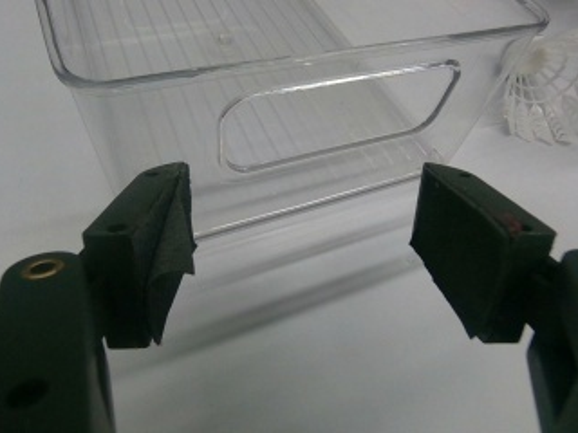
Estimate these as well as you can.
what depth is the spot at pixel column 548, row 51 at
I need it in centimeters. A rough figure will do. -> Its depth is about 23 centimeters.
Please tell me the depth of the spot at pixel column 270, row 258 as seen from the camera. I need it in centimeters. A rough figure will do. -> That's 16 centimeters.
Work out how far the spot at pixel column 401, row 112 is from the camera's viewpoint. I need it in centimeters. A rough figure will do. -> The camera is 22 centimeters from the spot at pixel column 401, row 112.
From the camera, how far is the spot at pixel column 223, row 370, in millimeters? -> The depth is 133 millimeters.
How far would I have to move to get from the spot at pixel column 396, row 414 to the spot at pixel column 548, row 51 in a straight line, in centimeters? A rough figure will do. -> I get 22 centimeters.
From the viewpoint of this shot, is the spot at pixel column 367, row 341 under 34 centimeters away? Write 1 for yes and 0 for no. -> 1
